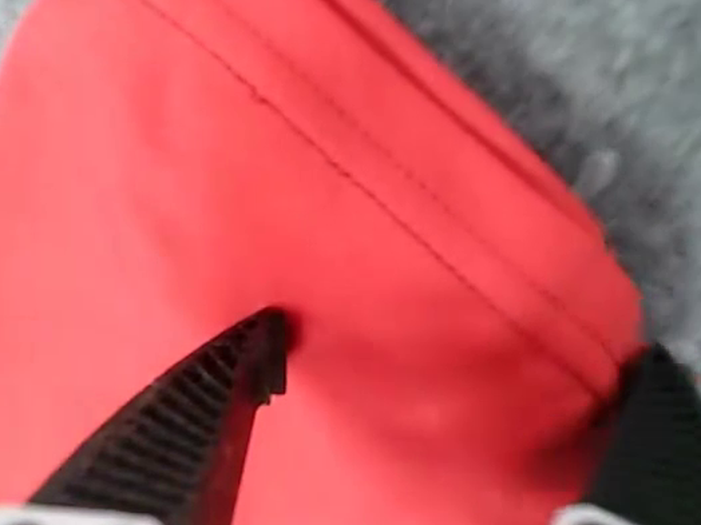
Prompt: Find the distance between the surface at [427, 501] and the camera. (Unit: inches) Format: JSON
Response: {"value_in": 4.8}

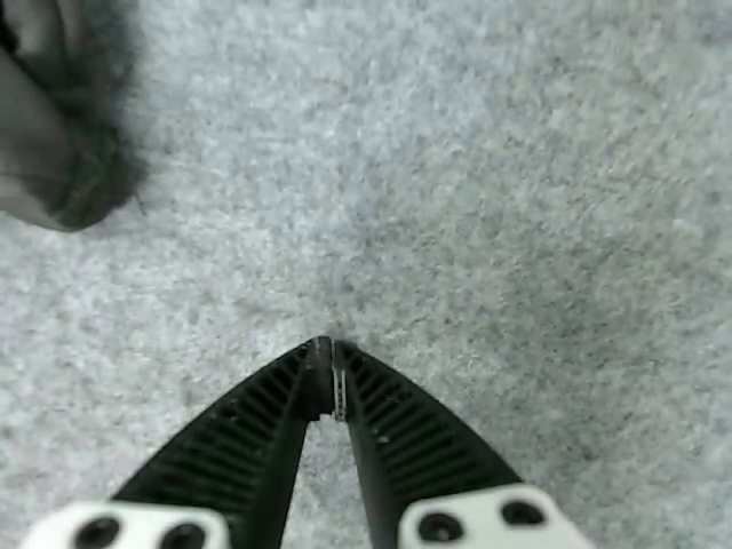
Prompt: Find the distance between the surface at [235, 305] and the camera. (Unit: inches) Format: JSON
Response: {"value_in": 4.9}

